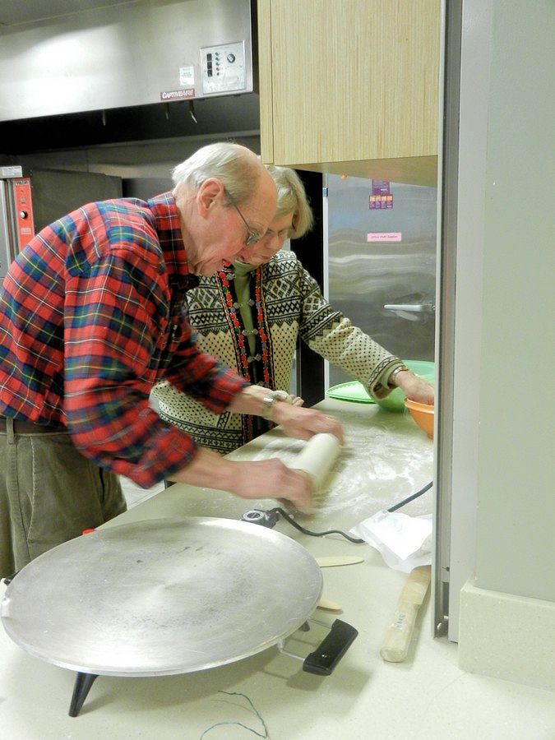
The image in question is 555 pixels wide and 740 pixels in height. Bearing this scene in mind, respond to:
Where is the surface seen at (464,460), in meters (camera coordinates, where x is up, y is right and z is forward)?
(-0.11, 0.23, 0.79)

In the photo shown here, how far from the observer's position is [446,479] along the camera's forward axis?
816 millimetres

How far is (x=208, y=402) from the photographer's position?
1.58 metres

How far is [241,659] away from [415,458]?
0.93 meters

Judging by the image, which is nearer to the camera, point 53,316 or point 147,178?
point 53,316

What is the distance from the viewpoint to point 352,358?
1.95 meters

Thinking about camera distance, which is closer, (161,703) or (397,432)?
(161,703)

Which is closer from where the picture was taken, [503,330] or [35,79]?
[503,330]

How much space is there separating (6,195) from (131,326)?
2485 mm

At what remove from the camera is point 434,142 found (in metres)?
1.01

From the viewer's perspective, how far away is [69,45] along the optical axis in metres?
2.91

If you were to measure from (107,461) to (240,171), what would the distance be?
0.58 m

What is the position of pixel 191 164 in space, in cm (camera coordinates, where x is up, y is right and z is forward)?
(40, -16, 122)

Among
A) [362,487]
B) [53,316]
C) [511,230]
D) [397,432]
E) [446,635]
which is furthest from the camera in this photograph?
[397,432]

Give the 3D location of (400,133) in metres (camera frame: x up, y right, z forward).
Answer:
(0.38, 0.20, 1.03)

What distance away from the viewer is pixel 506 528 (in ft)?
2.43

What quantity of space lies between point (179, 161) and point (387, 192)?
1069 mm

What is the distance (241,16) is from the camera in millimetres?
2553

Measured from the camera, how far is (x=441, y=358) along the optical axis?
794mm

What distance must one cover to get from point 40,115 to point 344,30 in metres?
2.49

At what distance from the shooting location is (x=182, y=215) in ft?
3.99

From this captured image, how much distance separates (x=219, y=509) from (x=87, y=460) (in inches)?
14.0

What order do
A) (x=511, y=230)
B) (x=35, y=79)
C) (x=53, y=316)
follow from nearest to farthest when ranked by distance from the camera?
(x=511, y=230) → (x=53, y=316) → (x=35, y=79)
